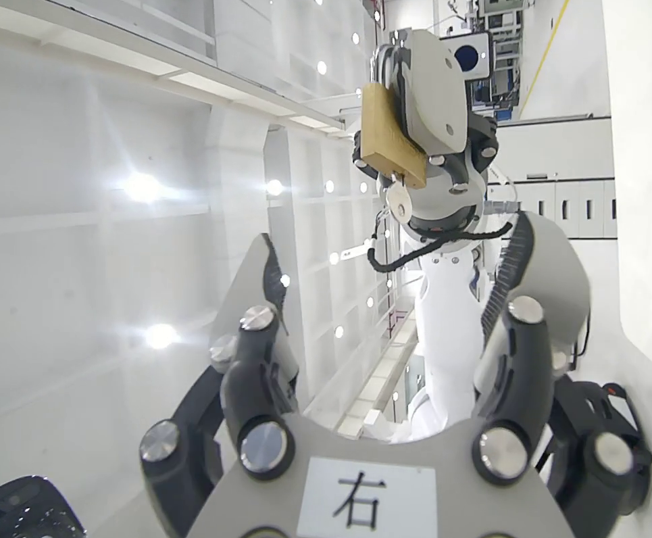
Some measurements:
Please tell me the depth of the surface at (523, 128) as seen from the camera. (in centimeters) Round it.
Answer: Roughly 206 cm.
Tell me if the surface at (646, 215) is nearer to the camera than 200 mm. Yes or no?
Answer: No.
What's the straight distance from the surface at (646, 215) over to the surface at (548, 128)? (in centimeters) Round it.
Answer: Roughly 227 cm.
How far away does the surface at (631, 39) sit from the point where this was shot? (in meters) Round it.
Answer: Roughly 0.31 m.
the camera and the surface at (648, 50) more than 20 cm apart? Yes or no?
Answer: Yes.
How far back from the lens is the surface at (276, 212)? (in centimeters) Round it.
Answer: Roughly 486 cm.
